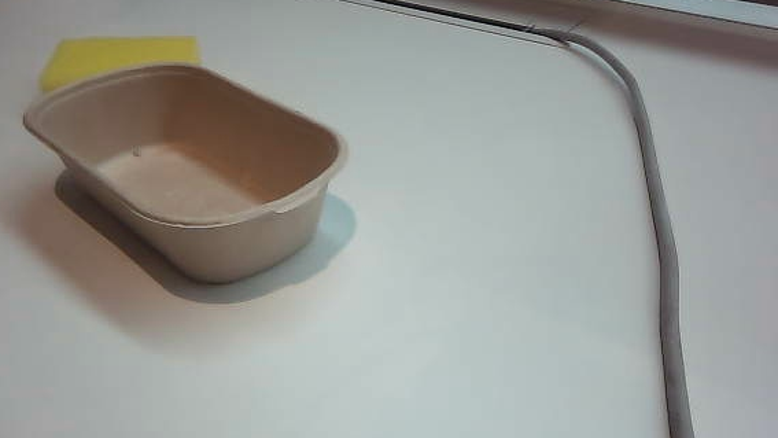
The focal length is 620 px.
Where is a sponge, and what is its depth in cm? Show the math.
Position in the image: (78, 58)
Endpoints: (45, 67), (195, 39)
Span in pixels = √((195 − 45)² + (67 − 39)²) = 153 px
Actual span ≈ 10.9 cm
Distance = focal length × actual span / span in pixels = 620 × 10.9 / 153 = 44.2 cm
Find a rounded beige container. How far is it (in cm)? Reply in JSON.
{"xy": [209, 168], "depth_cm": 39.0}
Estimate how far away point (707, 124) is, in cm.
42.8
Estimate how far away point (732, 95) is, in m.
0.462
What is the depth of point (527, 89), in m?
0.476
